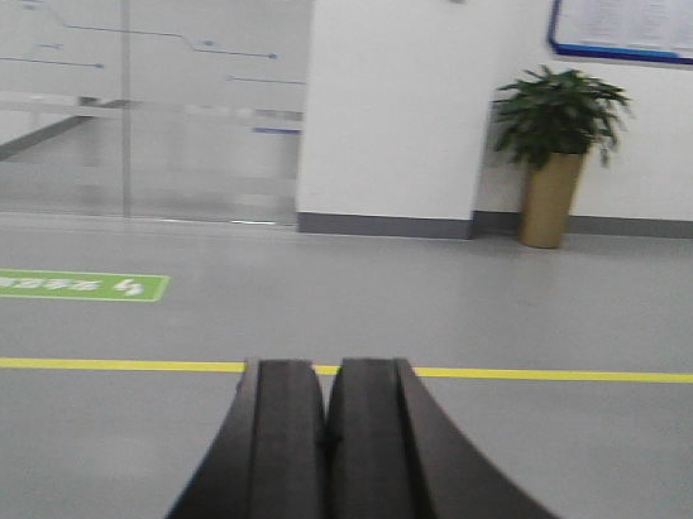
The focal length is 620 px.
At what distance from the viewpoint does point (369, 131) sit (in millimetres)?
3185

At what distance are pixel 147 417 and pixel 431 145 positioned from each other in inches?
83.11

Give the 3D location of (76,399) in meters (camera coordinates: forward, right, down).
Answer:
(1.715, -0.741, 0.385)

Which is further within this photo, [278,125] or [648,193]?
[648,193]

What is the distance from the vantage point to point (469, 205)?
3.37 meters

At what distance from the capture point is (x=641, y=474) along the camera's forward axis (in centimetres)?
165.0

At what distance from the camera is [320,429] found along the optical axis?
0.359 ft

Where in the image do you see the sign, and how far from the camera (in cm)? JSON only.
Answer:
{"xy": [62, 286], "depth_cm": 239.9}

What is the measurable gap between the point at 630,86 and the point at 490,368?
2.20 meters

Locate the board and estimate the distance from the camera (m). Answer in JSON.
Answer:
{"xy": [643, 8], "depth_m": 3.348}

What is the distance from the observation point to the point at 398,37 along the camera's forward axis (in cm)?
305.2

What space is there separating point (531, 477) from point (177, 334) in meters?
1.19

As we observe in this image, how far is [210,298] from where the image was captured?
241.1 cm

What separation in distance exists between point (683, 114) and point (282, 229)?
2.33 metres

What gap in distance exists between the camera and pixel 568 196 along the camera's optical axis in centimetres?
334.4

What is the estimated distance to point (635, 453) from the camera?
1729 millimetres

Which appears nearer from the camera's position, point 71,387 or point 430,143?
point 71,387

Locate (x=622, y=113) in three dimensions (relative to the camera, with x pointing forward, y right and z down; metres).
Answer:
(3.528, 1.534, -0.819)
